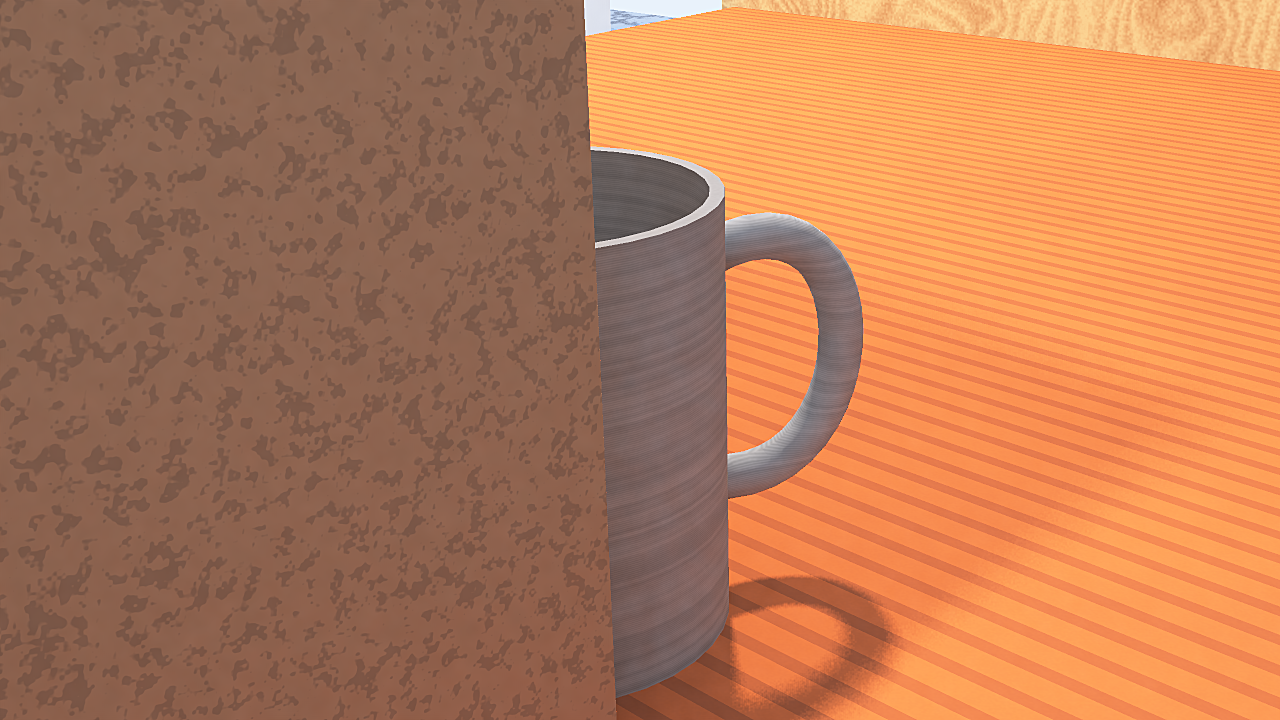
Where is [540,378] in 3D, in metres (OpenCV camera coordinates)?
(-0.014, 0.003, 0.206)

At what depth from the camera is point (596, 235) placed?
327 mm

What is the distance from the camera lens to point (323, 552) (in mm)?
191

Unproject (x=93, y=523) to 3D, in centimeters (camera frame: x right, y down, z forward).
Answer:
(-6.3, 1.9, 17.0)

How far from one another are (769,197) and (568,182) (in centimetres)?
42.4

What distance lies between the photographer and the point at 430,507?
20.0cm

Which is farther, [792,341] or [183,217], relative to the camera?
[792,341]

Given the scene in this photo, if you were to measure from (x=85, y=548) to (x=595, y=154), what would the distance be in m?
0.173

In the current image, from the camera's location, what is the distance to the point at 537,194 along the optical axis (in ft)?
0.646

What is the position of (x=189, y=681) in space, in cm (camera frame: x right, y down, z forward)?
(-5.6, 4.0, 18.4)

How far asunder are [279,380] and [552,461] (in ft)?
0.152

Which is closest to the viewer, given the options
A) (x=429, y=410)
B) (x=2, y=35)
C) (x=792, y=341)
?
(x=2, y=35)

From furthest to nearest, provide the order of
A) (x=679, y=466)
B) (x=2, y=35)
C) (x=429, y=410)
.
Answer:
(x=679, y=466)
(x=429, y=410)
(x=2, y=35)

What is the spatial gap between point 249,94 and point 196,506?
5.0 cm

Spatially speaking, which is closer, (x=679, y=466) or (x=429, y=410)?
(x=429, y=410)

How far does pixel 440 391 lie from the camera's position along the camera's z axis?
0.643 ft

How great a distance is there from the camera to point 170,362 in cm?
17.0

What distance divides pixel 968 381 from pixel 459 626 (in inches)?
10.02

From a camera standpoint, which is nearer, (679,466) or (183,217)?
(183,217)

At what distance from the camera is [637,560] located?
0.924 ft

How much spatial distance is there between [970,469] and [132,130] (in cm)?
26.4

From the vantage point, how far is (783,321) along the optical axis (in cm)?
48.1

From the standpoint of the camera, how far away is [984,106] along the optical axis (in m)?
0.761
